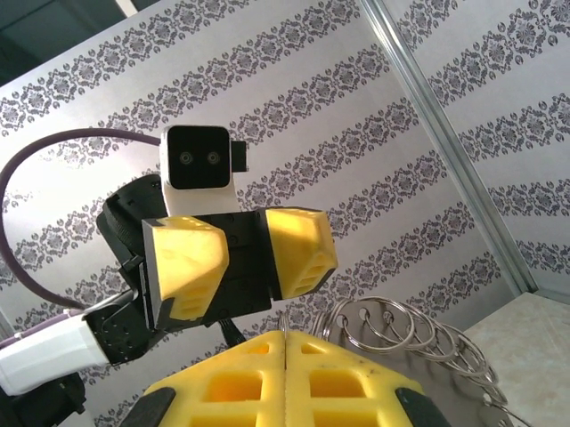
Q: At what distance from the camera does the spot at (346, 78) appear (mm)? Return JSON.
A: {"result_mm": 773}
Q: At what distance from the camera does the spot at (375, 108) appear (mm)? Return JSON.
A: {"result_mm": 780}
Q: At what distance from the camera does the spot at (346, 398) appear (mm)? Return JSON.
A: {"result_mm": 61}
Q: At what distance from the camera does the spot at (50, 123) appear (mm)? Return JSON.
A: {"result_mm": 722}
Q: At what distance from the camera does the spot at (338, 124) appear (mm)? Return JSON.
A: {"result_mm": 774}
